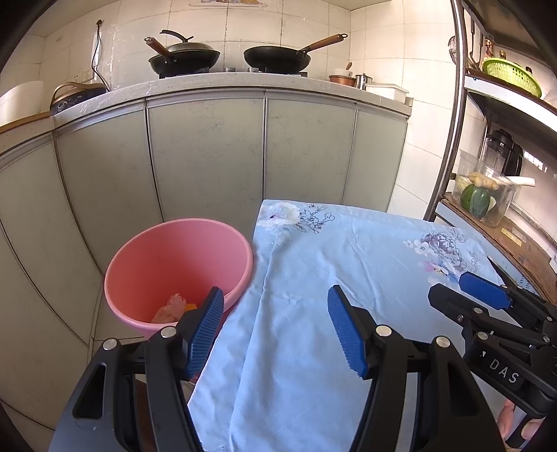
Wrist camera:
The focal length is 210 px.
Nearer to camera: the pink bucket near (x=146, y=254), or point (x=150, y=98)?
the pink bucket near (x=146, y=254)

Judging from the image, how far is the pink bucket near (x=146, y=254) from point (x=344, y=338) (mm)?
354 mm

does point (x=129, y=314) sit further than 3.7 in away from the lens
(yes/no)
yes

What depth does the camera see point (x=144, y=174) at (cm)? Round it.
60 cm

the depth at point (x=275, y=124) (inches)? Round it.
27 in

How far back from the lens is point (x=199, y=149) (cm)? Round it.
64 cm

